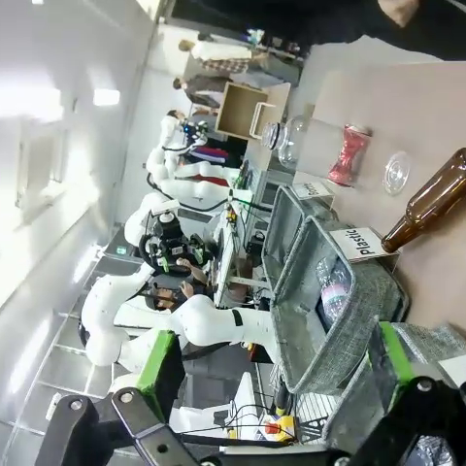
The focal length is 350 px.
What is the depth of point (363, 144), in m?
0.666
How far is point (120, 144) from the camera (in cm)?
510.2
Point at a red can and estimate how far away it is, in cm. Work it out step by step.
Location: (348, 156)
Edge pixels: (339, 185), (359, 129)
Size in the image = √((359 - 339)² + (185 - 129)²) = 59 px
True size ≈ 11.9 cm
Distance from the camera = focal length · true size / size in the image = 350 · 11.9 / 59 = 70.6 cm
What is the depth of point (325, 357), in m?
0.465
